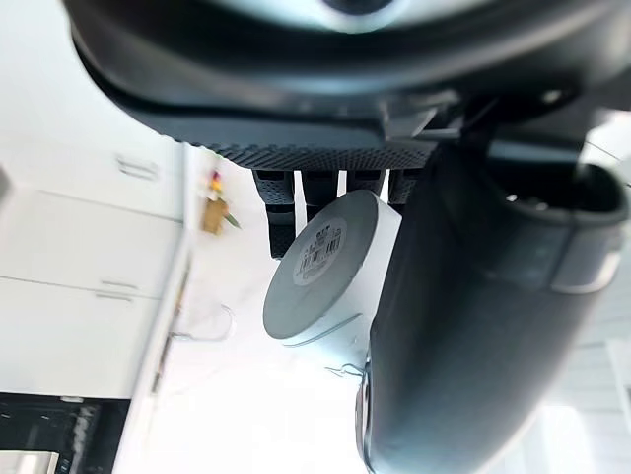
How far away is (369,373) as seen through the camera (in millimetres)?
89

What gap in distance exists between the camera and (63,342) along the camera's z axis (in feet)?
3.74

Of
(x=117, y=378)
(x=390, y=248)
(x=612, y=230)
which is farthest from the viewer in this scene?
(x=117, y=378)

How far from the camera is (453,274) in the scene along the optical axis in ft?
0.16

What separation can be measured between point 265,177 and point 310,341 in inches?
3.08

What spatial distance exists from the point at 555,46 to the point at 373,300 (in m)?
0.07

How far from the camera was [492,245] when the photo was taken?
43 millimetres

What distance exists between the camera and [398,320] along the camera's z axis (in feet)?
0.20

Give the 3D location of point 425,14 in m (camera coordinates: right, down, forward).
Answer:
(0.013, -0.031, 0.039)

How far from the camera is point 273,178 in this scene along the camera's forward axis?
136 millimetres

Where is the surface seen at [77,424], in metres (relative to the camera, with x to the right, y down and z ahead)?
(-0.911, 0.625, 1.053)

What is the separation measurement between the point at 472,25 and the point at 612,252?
1.41 inches

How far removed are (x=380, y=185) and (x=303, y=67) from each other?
9.4cm

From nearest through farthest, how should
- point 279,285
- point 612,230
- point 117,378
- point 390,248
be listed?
point 612,230, point 390,248, point 279,285, point 117,378

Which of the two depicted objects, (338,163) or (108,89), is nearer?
(108,89)

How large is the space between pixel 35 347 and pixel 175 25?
1568mm

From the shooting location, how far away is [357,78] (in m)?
0.05

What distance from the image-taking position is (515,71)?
0.04m

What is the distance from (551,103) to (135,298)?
60.68 inches

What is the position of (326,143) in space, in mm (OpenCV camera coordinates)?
(-1, -24, 67)

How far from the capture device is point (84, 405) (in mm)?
1083

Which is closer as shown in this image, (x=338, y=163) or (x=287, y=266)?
(x=338, y=163)
